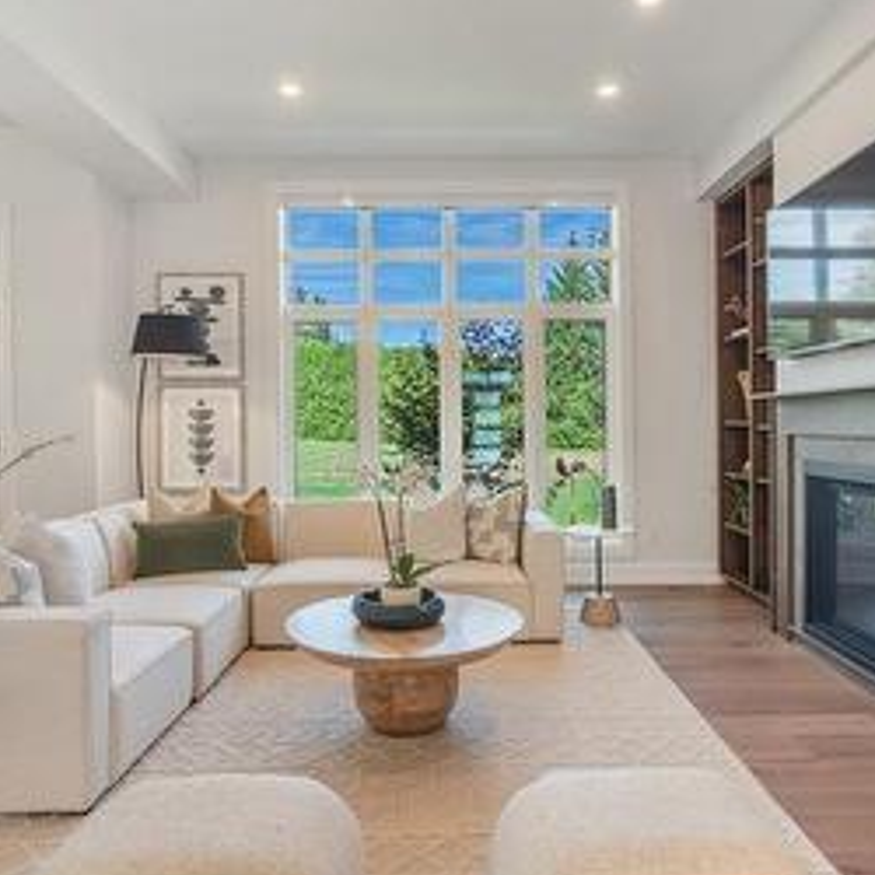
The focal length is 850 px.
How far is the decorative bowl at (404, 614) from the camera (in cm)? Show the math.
Endpoints: (352, 611), (444, 610)
Physical span ≈ 34.8 cm
Apparent span = sqrt((444 - 352)^2 + (611 - 610)^2) = 92 px
Distance from the camera = focal length * physical span / apparent span = 850 * 34.8 / 92 = 321.5 cm
